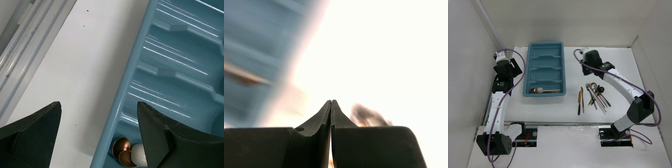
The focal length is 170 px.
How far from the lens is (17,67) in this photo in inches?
15.22

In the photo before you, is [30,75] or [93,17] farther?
[93,17]

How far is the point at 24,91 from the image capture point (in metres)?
0.362

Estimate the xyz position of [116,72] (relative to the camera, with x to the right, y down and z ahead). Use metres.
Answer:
(0.010, -0.028, 0.412)

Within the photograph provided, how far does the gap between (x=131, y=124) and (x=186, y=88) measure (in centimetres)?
15.0

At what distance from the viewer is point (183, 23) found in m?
0.472

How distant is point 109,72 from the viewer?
0.409 metres

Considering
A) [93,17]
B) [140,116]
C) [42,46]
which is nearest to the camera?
[140,116]

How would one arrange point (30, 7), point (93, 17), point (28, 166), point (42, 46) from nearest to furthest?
point (28, 166) < point (42, 46) < point (93, 17) < point (30, 7)

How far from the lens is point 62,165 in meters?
0.341

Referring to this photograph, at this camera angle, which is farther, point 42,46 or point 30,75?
point 42,46

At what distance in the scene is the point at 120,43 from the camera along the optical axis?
1.423 ft

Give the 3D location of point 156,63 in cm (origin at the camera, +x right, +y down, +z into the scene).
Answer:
(11.2, -5.2, 42.6)

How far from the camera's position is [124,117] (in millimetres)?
345

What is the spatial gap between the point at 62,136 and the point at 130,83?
7.21 inches

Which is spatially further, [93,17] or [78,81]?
[93,17]

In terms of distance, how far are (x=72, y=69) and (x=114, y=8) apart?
20.7 centimetres

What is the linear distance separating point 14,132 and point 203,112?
435mm

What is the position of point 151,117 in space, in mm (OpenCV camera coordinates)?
(24, 21, 104)

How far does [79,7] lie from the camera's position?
0.434 meters

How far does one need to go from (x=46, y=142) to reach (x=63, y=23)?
0.377 metres

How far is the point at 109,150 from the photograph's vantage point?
0.352 metres

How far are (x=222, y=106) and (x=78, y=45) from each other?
0.371 m
